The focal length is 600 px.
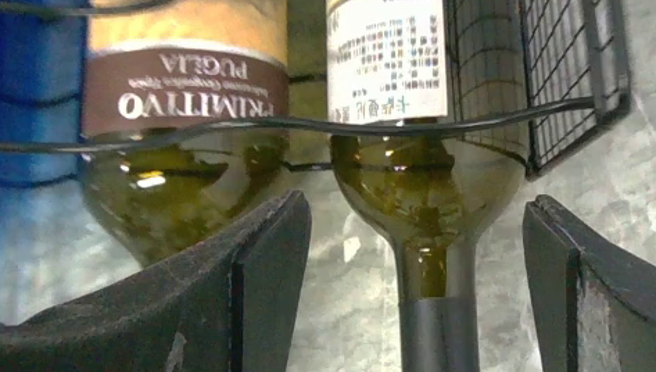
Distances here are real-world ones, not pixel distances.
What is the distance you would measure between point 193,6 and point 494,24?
0.337ft

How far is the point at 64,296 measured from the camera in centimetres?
29.0

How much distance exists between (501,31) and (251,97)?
0.09m

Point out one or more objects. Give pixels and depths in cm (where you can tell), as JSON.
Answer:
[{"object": "brown-labelled dark bottle", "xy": [187, 53], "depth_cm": 20.7}, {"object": "wine rack", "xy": [555, 11]}]

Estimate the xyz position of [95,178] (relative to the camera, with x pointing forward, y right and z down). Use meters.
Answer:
(0.218, -0.076, -0.003)

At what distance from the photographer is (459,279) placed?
0.686ft

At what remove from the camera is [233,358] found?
104mm

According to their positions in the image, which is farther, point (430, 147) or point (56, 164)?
point (56, 164)

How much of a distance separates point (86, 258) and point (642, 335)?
0.27 m

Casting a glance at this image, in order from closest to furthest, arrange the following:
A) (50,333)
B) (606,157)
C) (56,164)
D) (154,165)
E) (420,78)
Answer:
(50,333)
(420,78)
(154,165)
(606,157)
(56,164)

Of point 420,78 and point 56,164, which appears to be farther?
point 56,164

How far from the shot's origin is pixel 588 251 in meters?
0.10

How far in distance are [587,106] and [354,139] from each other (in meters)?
0.09

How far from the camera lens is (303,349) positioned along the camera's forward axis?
272mm

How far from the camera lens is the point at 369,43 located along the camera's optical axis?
199mm

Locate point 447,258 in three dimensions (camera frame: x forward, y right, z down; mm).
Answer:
(209, 42, 25)

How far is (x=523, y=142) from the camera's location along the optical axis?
0.20 metres

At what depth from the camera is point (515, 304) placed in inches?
10.24
